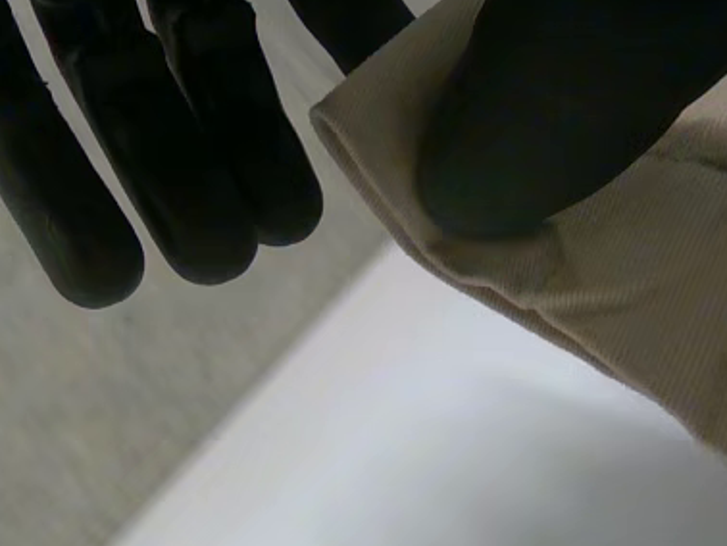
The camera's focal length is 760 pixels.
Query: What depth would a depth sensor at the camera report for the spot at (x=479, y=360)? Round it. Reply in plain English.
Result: The spot at (x=479, y=360) sits about 33 cm away.
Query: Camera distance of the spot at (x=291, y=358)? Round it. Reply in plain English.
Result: It's about 52 cm away.
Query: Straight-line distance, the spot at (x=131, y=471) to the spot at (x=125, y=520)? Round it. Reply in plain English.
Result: Approximately 3 cm.
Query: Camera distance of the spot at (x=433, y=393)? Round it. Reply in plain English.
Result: Roughly 33 cm.
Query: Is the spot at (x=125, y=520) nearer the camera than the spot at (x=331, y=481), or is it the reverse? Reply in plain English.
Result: The spot at (x=331, y=481), it seems.
